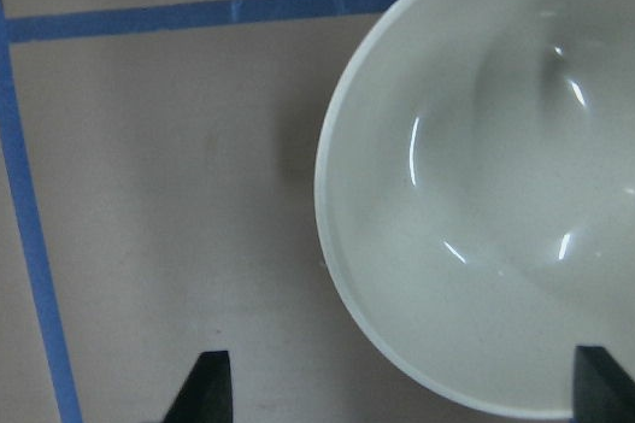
Input: How far does the bowl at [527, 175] sit from the gripper fingertips? Tell me briefly.
Output: Close to 107 millimeters.
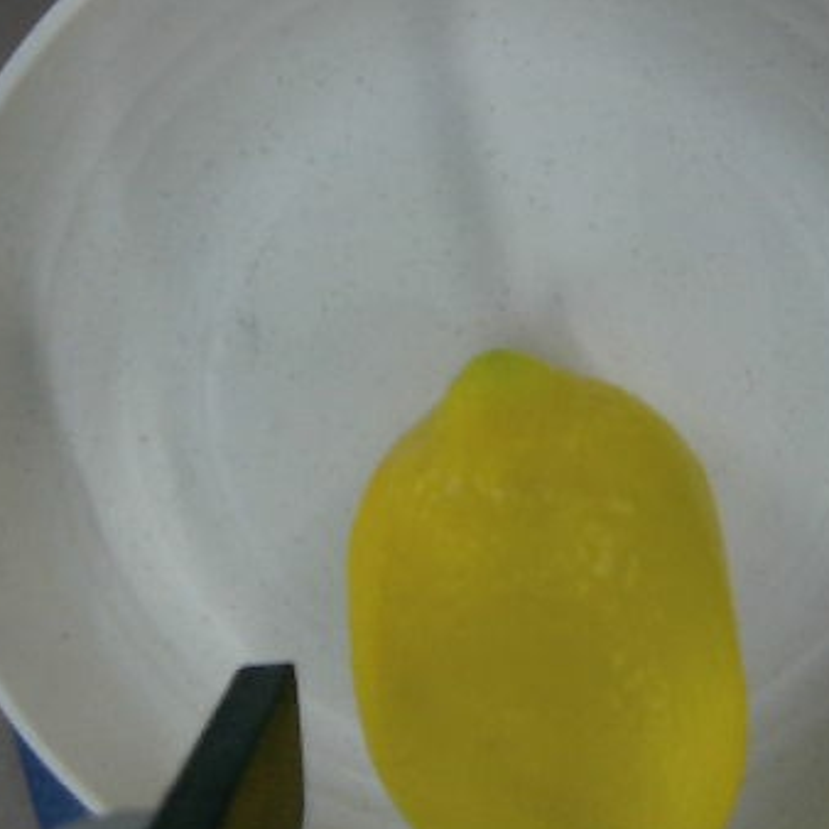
Input: How far does the lemon sit from the gripper fingertips? Tell me briefly.
Output: Close to 13 millimeters.
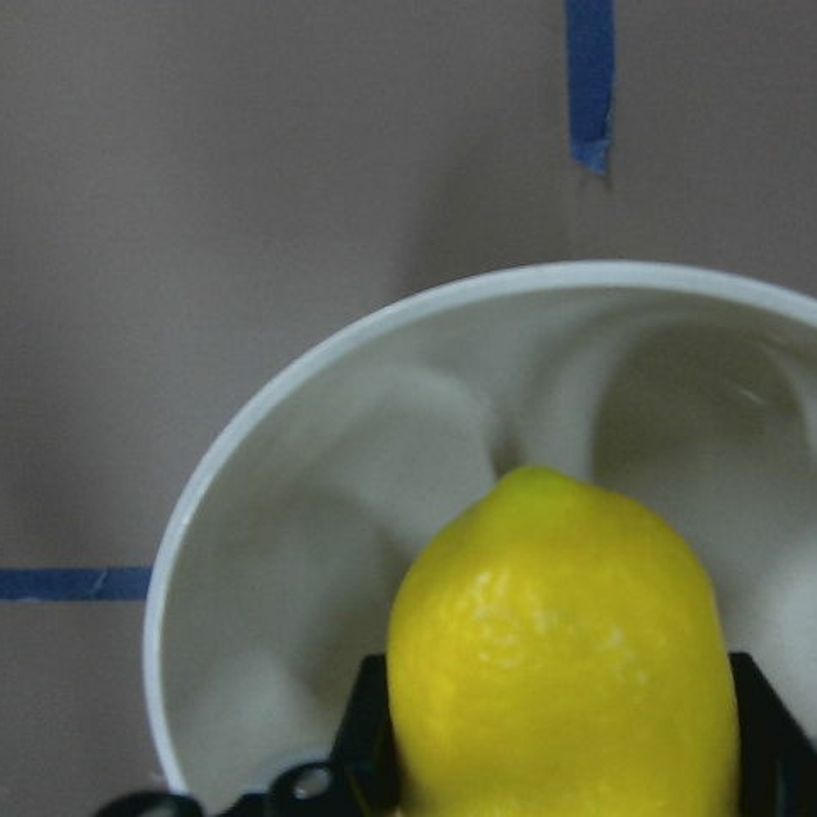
Input: How far does the lemon sit from the gripper fingertips? Tell me briefly.
Output: Close to 35 millimeters.
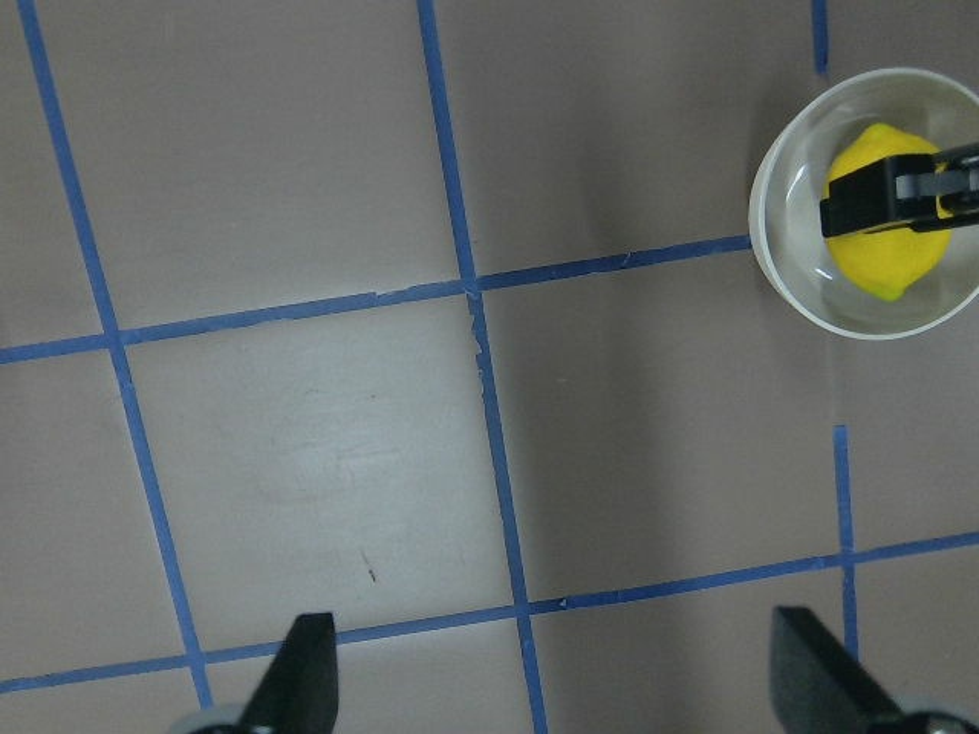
Input: How far does the lemon sit from the gripper fingertips? Tell me briefly.
Output: Close to 355 millimeters.
